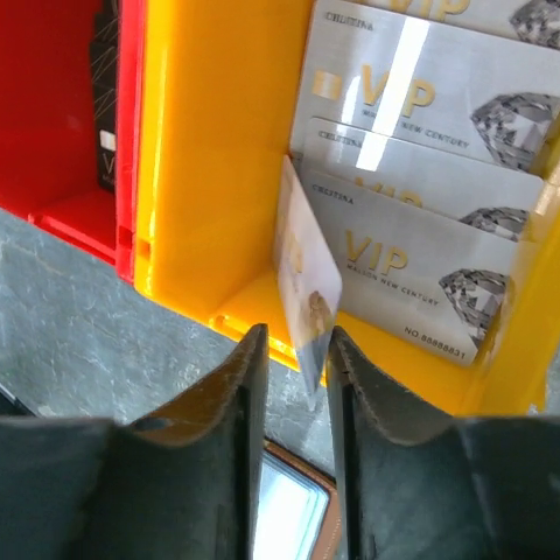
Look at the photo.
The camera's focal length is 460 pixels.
A graduated filter darkens the photo progressively toward its bottom edge. Which of the pale silvery card at (425, 277) or the silvery grey card at (557, 23) gets darkened more?
the pale silvery card
Would it be wrong to say the silvery grey card at (557, 23) is in the right half of the picture?
no
A scanner reads this picture one horizontal line at a time, beginning with the top line. Which of the thin white printed credit card at (456, 90) or the pale silvery card at (425, 277) does it reach first?
the thin white printed credit card
If the gripper sweeps from the far right of the camera view to the far left, does it pass the pale silvery card at (425, 277) before or after passing its current position?
before
Which way should I slide the crop box to centre the silvery grey card at (557, 23), left or right?
right
Hooking the pale silvery card at (425, 277) and towing it leftward across the picture would take it which way, toward the centre or away from the centre?
toward the centre
